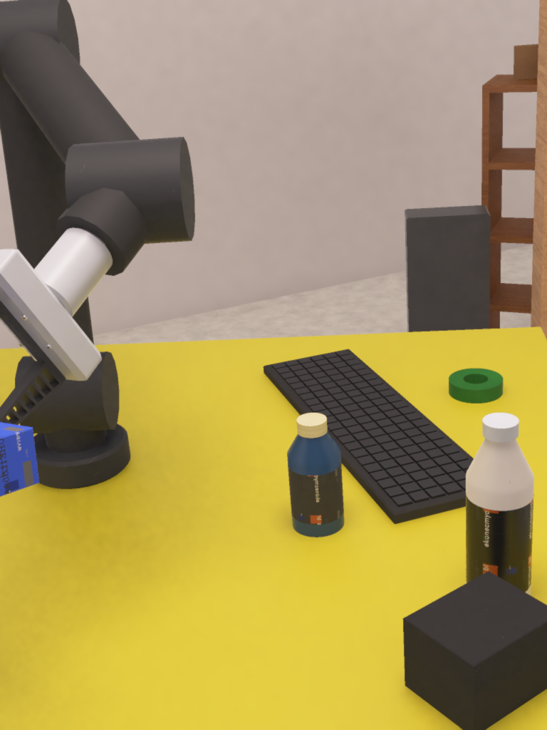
The 3D distance between point (425,3) and the keyboard at pixel (377,434) comes to 3.267 m.
The range from the camera to point (502,657) is 0.753 m.
Measured from the camera, the keyboard at pixel (377,434) is 1.190 m away.
Out of the bottle at pixel (500,505) and point (377,448), the one further from the camera is point (377,448).
Seen from the camera, point (303,182) lies at a depth of 4.098 m.
The front-to-back separation from point (403,430) back to point (210,348) is 0.327 m.
In camera coordinates, point (425,3) has a depth of 4.042 m.
The bottle at pixel (500,505) lies at a distance from point (210,348) of about 0.744 m.
